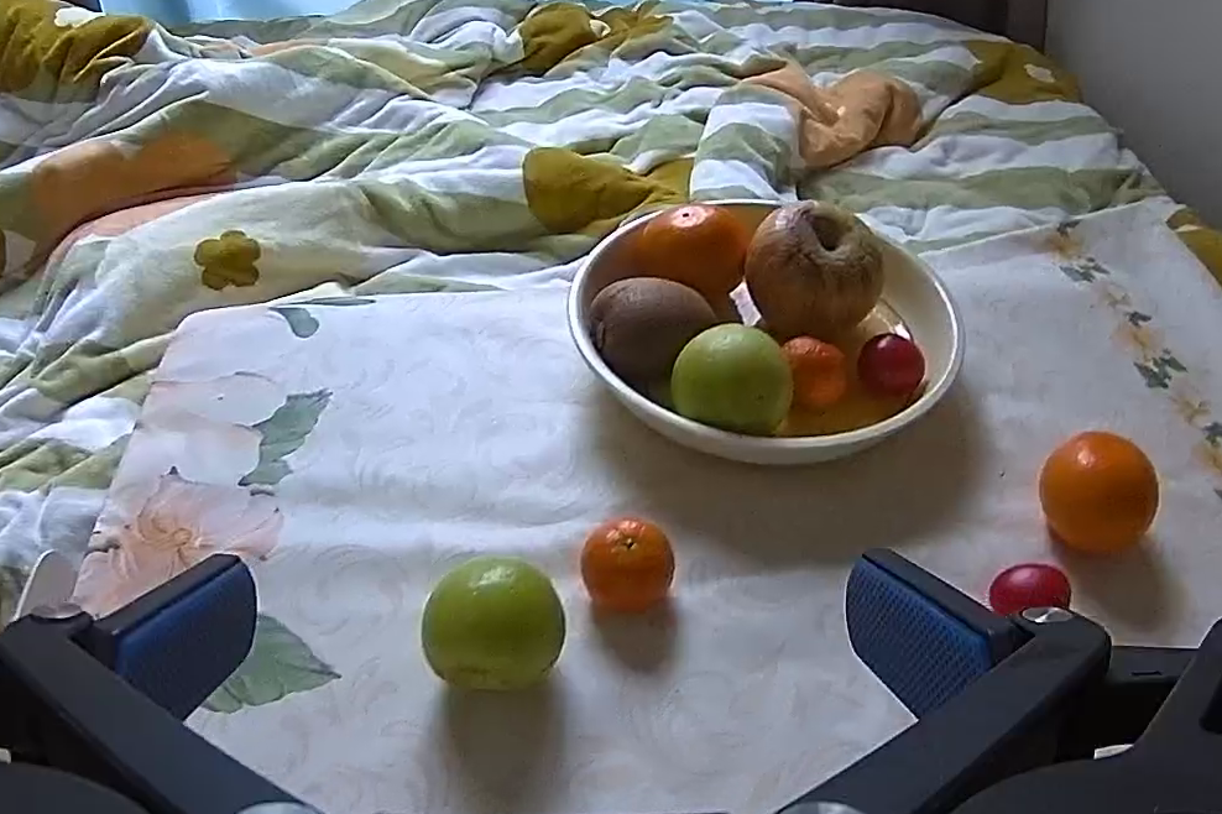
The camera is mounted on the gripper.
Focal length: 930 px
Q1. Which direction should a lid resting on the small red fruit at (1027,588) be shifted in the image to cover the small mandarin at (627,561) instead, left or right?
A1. left

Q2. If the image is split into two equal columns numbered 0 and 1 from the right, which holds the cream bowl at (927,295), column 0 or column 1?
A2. column 0

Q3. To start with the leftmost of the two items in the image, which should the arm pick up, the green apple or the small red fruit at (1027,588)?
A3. the green apple

